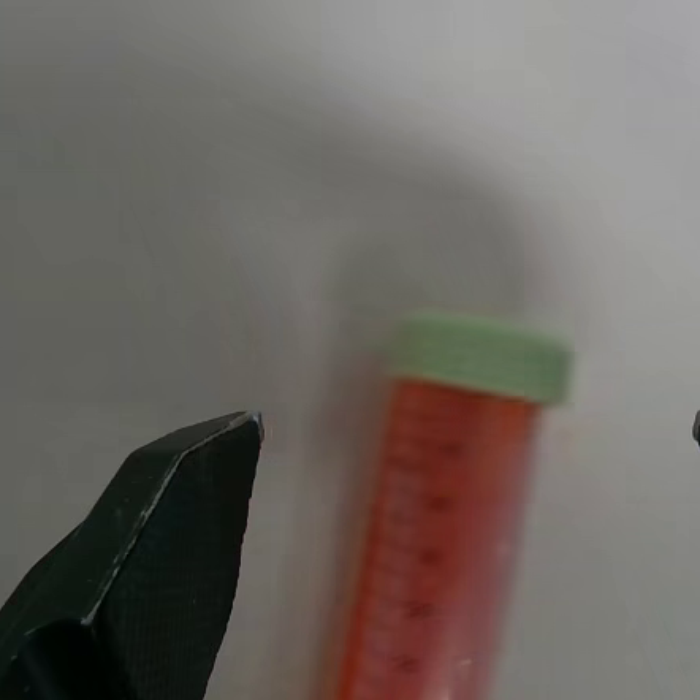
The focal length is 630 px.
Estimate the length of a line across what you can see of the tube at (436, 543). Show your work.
True size: about 3.0 cm
Opposite edges: (364, 531), (510, 557)
Apparent size = sqrt((510 - 364)^2 + (557 - 531)^2) = 148 px
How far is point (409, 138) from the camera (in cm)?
12.9
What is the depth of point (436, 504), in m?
0.116
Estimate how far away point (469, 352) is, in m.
0.116
